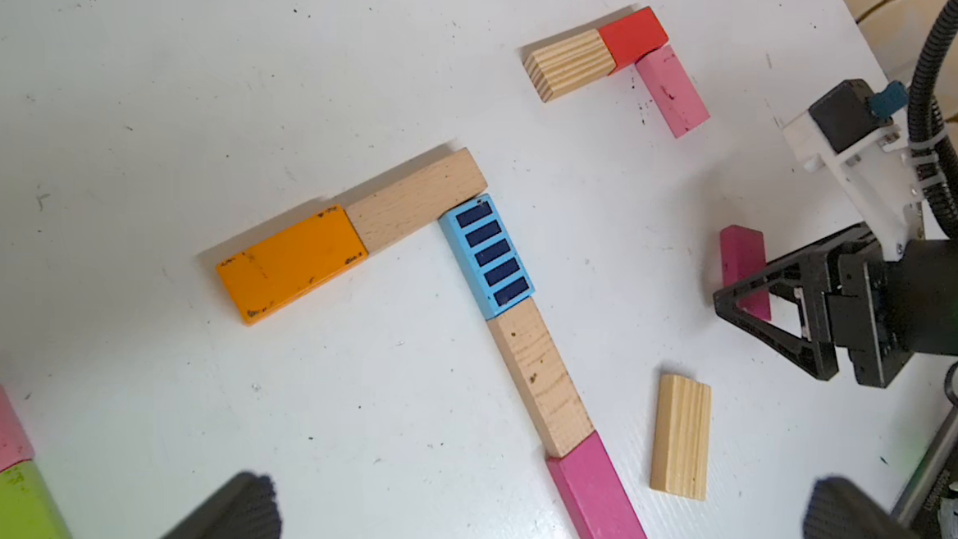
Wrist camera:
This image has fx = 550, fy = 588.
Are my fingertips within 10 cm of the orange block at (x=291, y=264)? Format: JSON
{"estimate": false}
